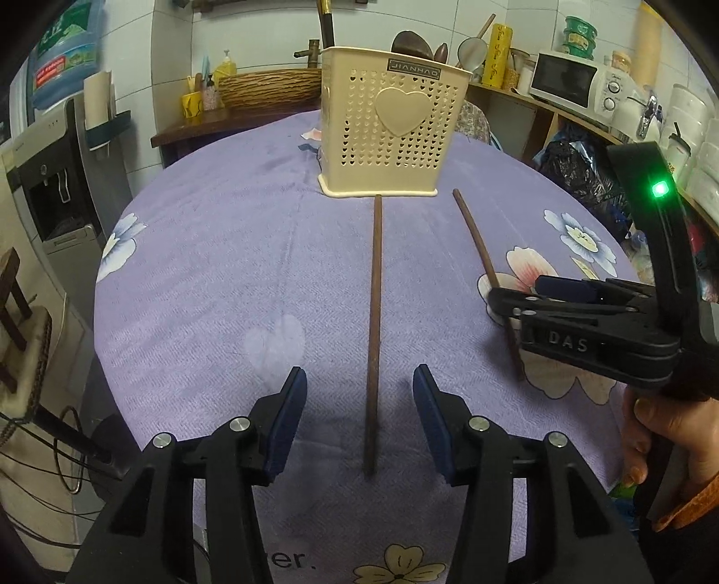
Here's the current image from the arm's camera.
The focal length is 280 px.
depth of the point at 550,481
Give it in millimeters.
Approx. 46 mm.

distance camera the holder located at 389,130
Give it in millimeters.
Approx. 226 mm.

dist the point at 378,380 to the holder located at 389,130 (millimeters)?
Approx. 221 mm.

